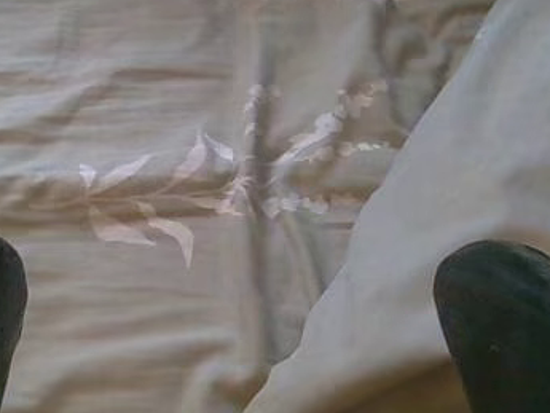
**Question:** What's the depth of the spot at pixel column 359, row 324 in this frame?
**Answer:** Roughly 269 millimetres from the viewpoint.

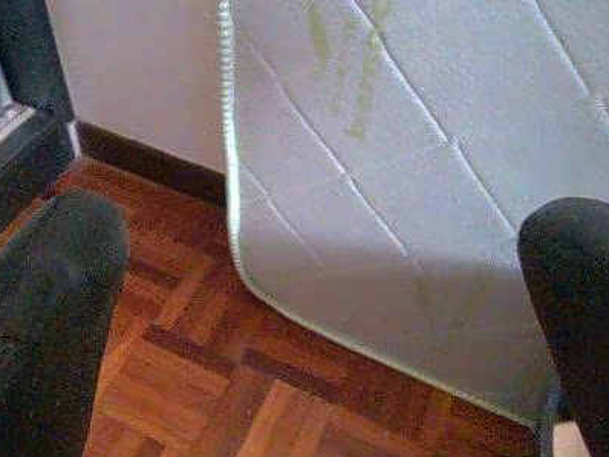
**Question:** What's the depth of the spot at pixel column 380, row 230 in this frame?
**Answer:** Roughly 598 millimetres from the viewpoint.

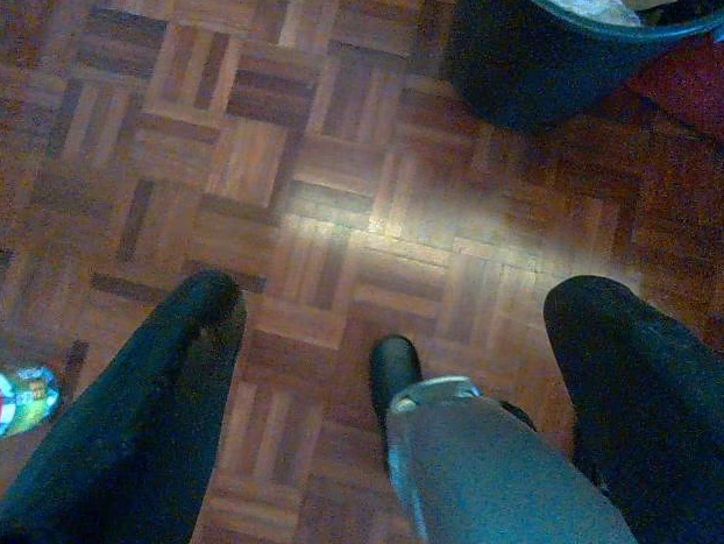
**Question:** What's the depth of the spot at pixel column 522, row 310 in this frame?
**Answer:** Roughly 658 millimetres from the viewpoint.

